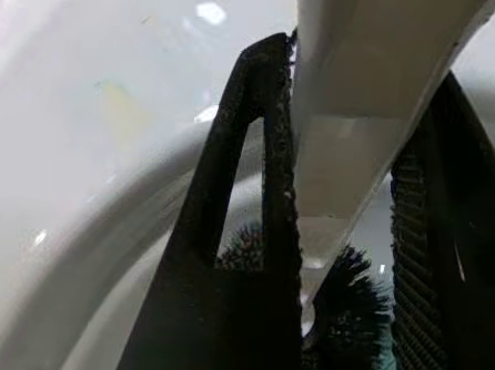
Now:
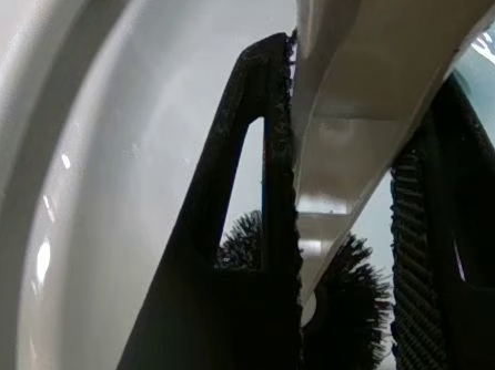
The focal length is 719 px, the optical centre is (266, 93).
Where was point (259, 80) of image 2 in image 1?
on the gripper
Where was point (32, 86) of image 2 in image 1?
out of view
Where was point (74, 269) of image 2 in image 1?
out of view
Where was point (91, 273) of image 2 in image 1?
out of view
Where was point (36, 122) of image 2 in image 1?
out of view
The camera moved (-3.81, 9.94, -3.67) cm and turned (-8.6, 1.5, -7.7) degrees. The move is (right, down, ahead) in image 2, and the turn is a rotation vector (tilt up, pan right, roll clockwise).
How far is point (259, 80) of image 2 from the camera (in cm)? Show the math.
In image 1: it moves with the camera, so can't triangulate
Estimated depth ≈ 11.0 cm
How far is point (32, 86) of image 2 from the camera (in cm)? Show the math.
In image 1: out of view, so can't triangulate
Estimated depth ≈ 27.0 cm
